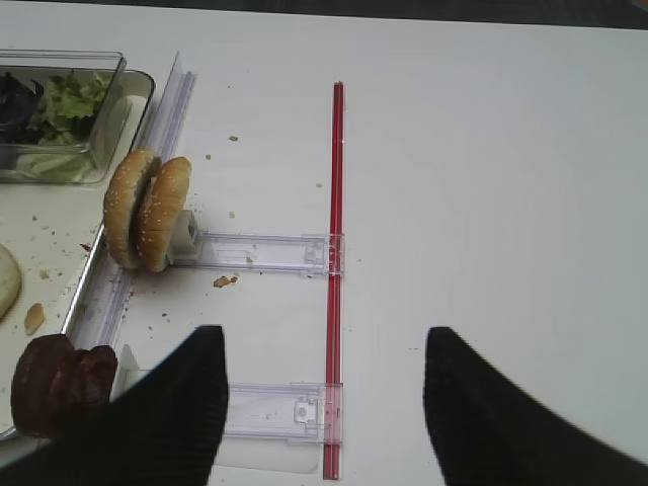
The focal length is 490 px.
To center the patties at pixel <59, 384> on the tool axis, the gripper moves 15 centimeters to the left and 11 centimeters down.
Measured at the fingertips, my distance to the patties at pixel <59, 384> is 22 centimeters.
